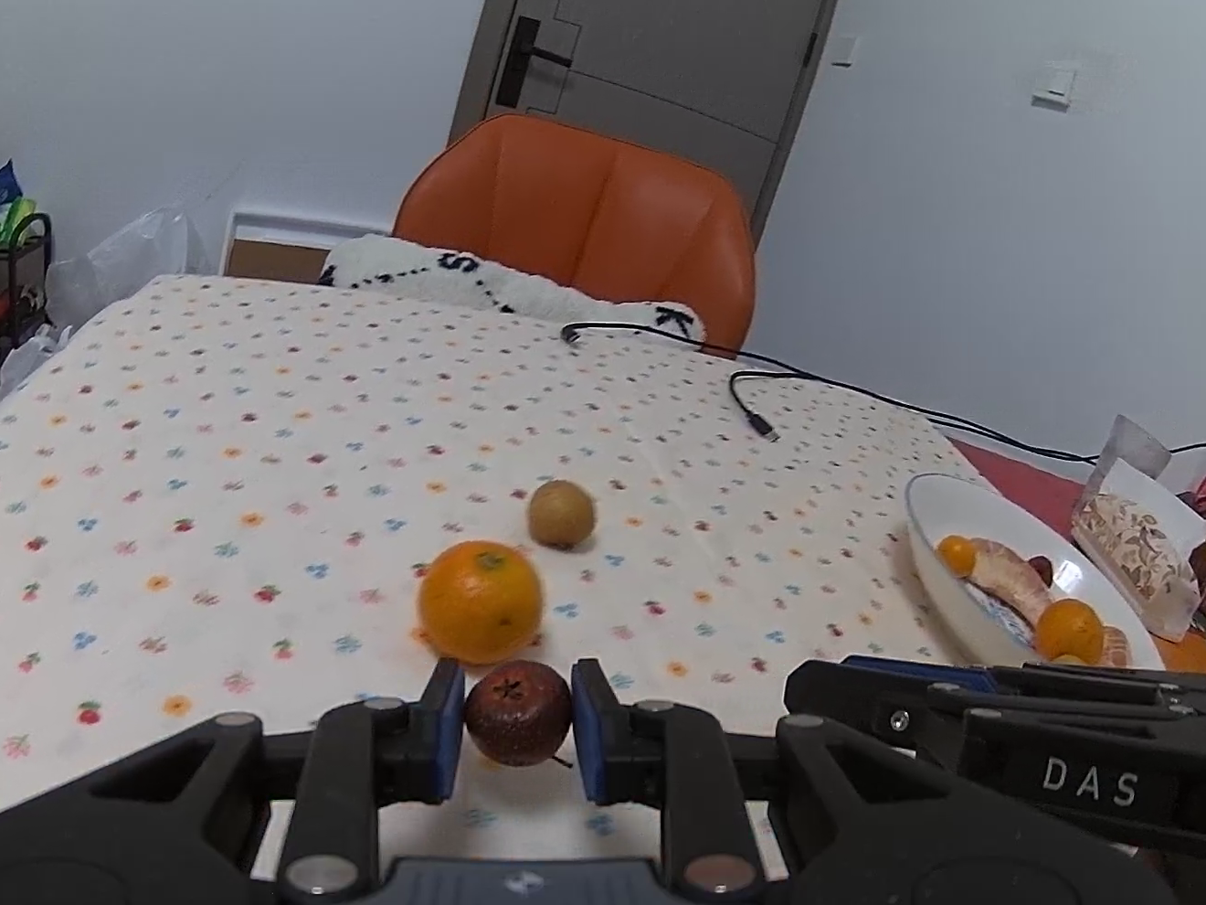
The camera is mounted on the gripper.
Smaller in real life: the round brownish-green fruit seen at (561,513) or the big orange seen at (481,602)? The round brownish-green fruit
Which vertical direction in the frame gets the orange chair seen at (583,213) over to the small dark red fruit seen at (516,711)? Down
The round brownish-green fruit seen at (561,513) is staying where it is; to get the orange chair seen at (583,213) there, must it go farther from the camera or closer to it? Closer
Does the orange chair seen at (583,213) have to move farther from or closer to the camera to get to the small dark red fruit seen at (516,711)? Closer
Which direction, right or left, gets the orange chair seen at (583,213) over to the white plate seen at (939,580)? Right
To put the big orange seen at (481,602) where the white plate seen at (939,580) is, should it go right or left in the photo? Right
